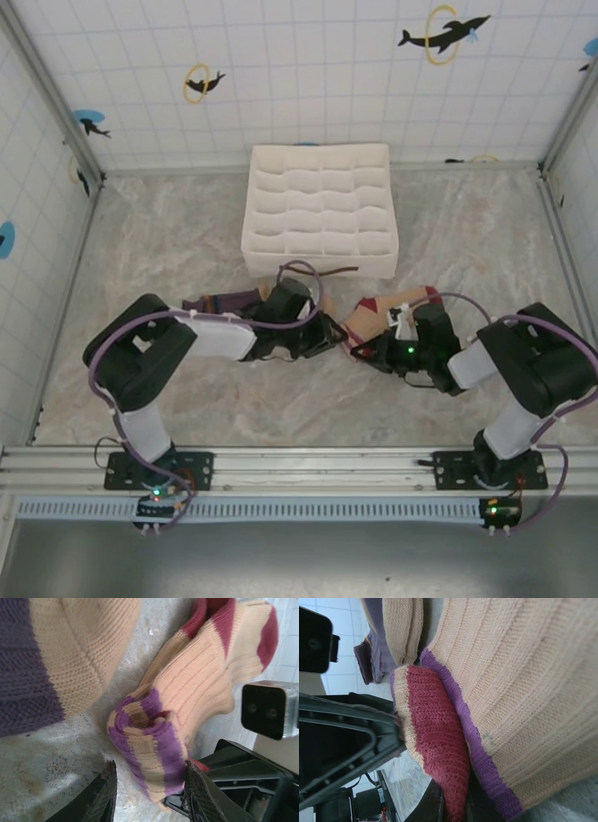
Would the hand remain short of the beige sock @ (201,677) following a 0.04 metres forward move along its axis? Reply YES or NO.
YES
Where is the beige sock @ (201,677) left-right relative to the gripper fingers, and how far? Roughly is fine.
0.03 metres to the right
